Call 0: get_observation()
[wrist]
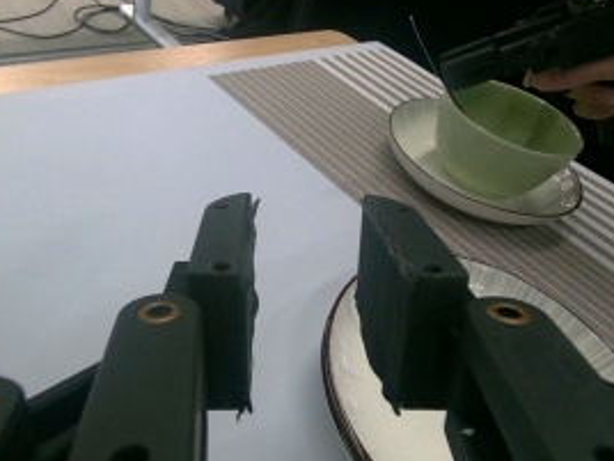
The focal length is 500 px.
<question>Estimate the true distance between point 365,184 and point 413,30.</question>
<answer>128.3 centimetres.</answer>
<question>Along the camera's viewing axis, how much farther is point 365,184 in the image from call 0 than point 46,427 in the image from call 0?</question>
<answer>36.2 centimetres.</answer>
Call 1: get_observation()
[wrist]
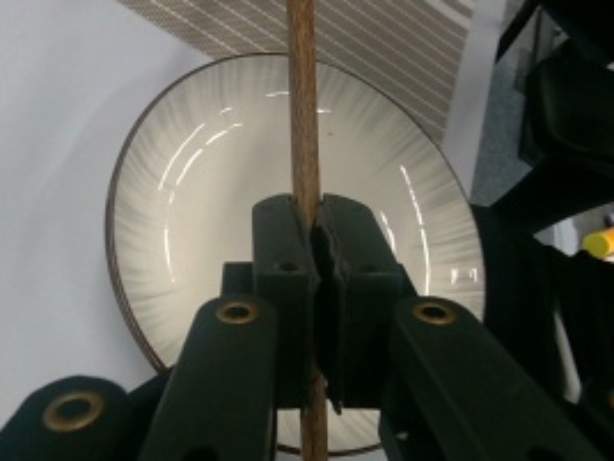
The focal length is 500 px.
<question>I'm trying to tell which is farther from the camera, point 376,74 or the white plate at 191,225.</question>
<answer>Point 376,74.</answer>
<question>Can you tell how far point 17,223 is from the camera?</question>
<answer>19.8 centimetres.</answer>
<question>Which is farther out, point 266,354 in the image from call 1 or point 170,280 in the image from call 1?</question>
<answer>Point 170,280 in the image from call 1.</answer>
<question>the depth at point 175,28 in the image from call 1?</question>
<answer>26.6 centimetres.</answer>
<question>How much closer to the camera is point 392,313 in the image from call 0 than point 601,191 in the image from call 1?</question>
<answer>37.9 centimetres.</answer>
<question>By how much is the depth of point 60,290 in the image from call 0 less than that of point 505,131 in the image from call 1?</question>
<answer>117.1 centimetres.</answer>
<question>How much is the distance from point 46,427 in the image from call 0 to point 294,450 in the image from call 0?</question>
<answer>19.3 centimetres.</answer>
